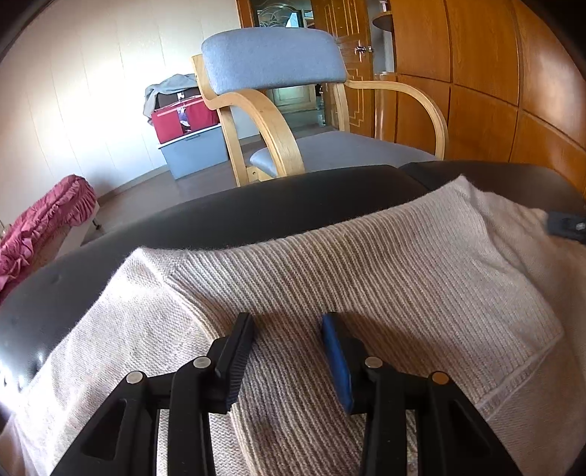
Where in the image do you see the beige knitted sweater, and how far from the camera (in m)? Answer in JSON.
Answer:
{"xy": [367, 272], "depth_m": 0.127}

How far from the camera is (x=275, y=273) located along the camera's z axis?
125 mm

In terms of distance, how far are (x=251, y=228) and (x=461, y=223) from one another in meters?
0.185

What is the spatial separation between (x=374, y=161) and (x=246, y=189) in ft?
1.187

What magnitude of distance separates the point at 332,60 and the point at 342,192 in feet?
2.239

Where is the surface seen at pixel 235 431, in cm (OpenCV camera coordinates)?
(-2.6, 8.8, 7.5)

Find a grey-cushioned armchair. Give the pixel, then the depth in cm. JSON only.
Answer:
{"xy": [273, 59], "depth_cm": 53.6}

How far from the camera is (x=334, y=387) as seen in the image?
0.088 metres

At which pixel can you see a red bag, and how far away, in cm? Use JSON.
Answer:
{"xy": [178, 121], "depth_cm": 148.4}

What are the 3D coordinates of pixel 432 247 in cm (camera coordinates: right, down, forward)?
(9.5, 0.5, 13.5)

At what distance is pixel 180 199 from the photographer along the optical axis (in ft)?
4.900

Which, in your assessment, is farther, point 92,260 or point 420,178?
point 420,178

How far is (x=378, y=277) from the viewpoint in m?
0.125

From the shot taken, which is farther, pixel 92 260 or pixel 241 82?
pixel 241 82

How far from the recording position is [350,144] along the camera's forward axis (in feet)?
1.969

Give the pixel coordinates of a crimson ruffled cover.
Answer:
(39, 217)

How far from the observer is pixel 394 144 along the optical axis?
1.958 ft

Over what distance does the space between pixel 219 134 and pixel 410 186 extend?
5.979 feet

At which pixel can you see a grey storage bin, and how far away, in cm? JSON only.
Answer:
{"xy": [194, 155], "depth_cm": 172.7}

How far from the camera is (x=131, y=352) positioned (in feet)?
0.340

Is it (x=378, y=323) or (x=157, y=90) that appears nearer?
(x=378, y=323)

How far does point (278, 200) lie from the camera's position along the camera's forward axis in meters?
0.244
